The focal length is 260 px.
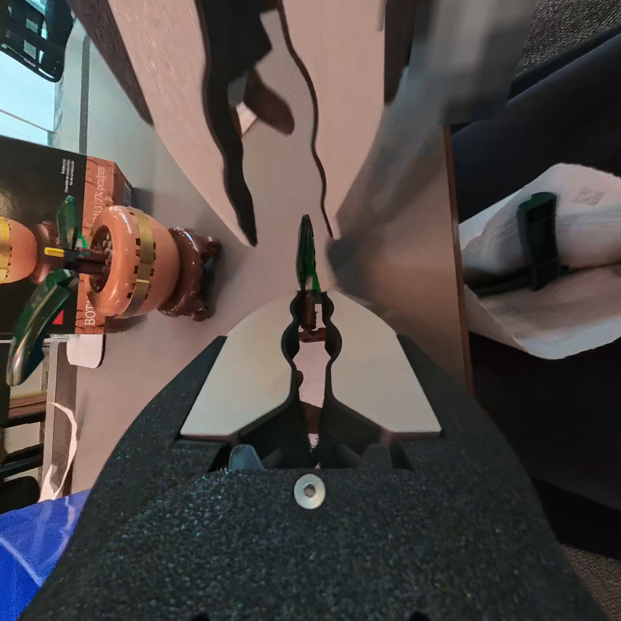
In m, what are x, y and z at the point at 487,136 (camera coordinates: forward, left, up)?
(0.231, -0.157, 0.155)

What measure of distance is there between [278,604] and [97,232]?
23.9 centimetres

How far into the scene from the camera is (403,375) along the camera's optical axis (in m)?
0.078

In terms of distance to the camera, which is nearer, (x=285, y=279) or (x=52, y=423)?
(x=285, y=279)

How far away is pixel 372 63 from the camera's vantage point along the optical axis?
0.247ft

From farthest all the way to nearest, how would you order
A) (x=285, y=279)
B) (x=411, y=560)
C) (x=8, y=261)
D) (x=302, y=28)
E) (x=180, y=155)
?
1. (x=8, y=261)
2. (x=285, y=279)
3. (x=180, y=155)
4. (x=302, y=28)
5. (x=411, y=560)

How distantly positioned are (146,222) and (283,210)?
9.5cm

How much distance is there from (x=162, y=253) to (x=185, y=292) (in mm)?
36

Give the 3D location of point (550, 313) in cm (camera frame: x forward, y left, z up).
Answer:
(18.1, -16.7, -0.2)

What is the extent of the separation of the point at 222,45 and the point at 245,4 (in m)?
0.021

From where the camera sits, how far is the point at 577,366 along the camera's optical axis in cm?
19.0

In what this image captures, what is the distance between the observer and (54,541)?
15.9 centimetres

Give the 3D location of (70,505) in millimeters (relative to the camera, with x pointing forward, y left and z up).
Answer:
(249, 229, -187)

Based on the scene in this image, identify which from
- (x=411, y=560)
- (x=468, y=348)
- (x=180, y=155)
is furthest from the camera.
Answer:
(x=468, y=348)

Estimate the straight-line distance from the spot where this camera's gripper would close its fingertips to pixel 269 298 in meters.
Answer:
0.053

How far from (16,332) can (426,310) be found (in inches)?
10.08

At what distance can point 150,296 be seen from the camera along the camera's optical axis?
186 mm

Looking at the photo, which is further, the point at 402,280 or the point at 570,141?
the point at 570,141

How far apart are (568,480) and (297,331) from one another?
25.8 cm

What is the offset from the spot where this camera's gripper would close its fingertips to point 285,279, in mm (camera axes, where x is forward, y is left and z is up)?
(36, 17, 13)

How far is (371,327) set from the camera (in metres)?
0.098

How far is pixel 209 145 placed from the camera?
0.093 m

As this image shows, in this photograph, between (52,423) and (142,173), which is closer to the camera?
(142,173)

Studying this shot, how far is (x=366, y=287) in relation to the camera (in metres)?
0.145

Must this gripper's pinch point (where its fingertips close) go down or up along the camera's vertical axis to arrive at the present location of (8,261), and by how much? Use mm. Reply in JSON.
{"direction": "up", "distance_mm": 37}

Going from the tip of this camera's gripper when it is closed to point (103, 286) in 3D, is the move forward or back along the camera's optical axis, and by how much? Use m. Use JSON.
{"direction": "forward", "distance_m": 0.042}

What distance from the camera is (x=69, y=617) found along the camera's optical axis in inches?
1.46
